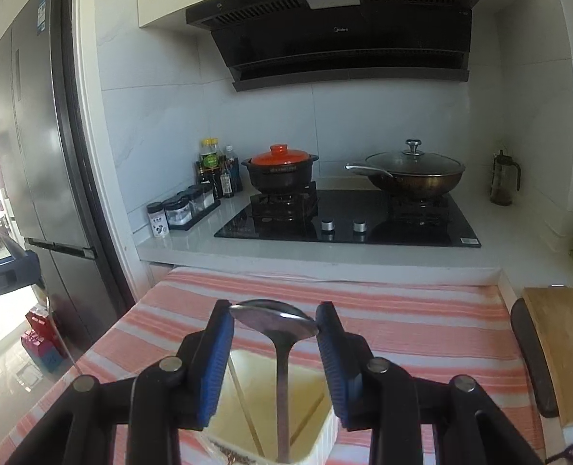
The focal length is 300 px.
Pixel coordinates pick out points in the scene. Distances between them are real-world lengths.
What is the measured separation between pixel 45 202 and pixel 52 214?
6.5cm

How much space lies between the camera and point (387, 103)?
0.996 meters

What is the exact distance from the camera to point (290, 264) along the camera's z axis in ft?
2.315

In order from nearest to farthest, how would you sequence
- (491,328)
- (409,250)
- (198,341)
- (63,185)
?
(198,341), (491,328), (409,250), (63,185)

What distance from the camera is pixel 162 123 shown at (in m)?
0.949

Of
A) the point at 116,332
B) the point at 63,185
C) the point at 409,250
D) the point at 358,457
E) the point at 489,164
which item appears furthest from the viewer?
the point at 489,164

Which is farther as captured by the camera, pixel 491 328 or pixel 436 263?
pixel 436 263

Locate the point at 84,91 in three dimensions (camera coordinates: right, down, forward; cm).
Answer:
(-55.0, -38.9, 60.6)

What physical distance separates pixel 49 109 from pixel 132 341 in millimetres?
797

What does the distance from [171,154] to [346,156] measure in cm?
67.5

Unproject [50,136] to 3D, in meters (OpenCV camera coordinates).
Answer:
(-0.792, -0.323, 0.726)

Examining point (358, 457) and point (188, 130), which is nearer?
point (358, 457)

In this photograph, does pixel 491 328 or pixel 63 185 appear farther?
pixel 63 185

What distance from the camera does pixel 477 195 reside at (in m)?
0.976

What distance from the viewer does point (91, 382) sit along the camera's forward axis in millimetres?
65

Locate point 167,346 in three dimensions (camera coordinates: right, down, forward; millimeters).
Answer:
(-237, 231, 533)

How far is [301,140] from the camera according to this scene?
116.0cm

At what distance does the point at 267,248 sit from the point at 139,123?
0.590 m

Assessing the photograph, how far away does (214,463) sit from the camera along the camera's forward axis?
30.9cm

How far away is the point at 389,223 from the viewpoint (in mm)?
819

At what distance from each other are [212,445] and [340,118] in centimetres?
110.1

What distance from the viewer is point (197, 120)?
45.30 inches

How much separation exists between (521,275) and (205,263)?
2.627 feet
